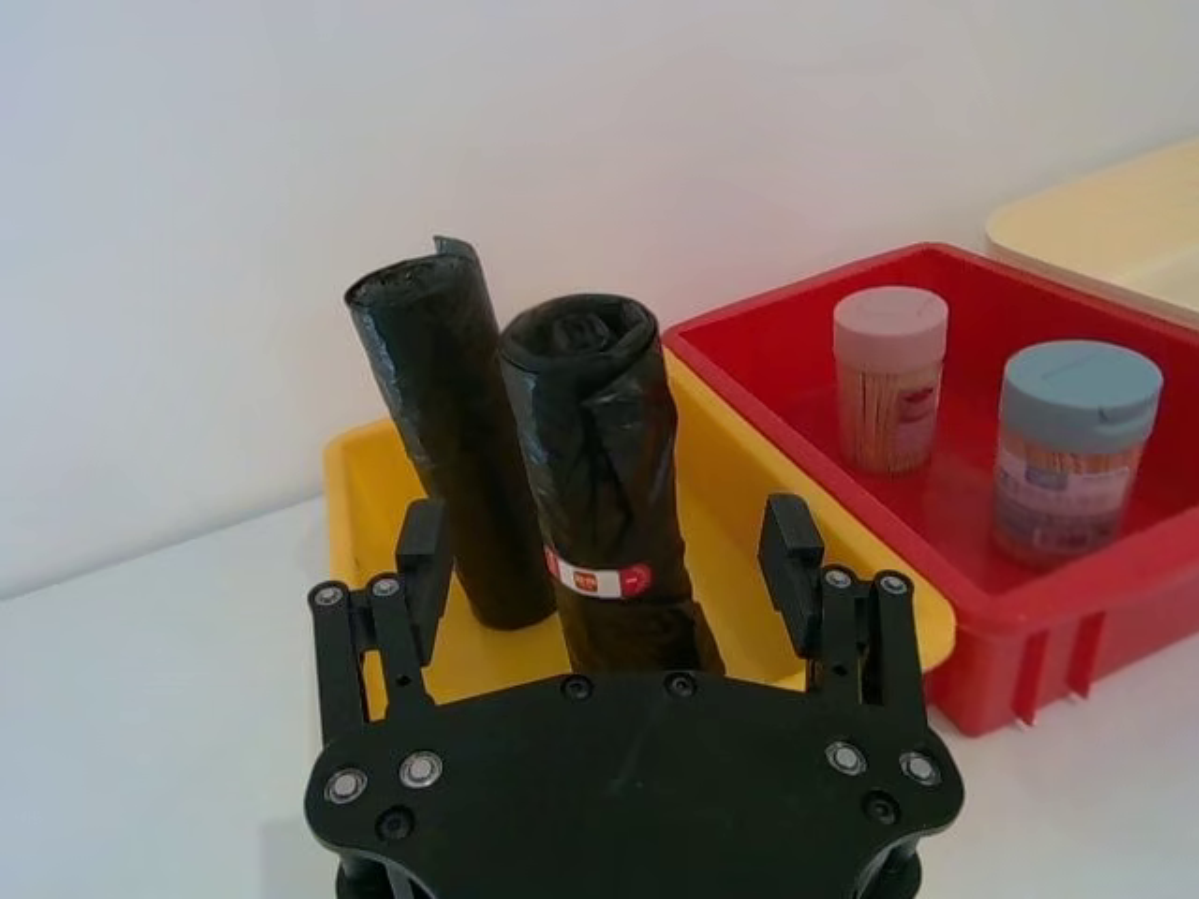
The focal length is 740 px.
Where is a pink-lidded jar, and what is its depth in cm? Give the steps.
Position in the image: (888, 328)
Edges: (890, 287), (890, 472)
Size in pixels = 472 - 287 = 185 px
Real size: about 9.8 cm
Depth = focal length * real size / size in pixels = 740 * 9.8 / 185 = 39.2 cm
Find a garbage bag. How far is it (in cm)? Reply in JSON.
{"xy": [422, 313], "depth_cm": 26.2}
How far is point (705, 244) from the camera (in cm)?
46.7
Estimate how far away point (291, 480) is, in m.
0.456
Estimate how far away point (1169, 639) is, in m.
0.286
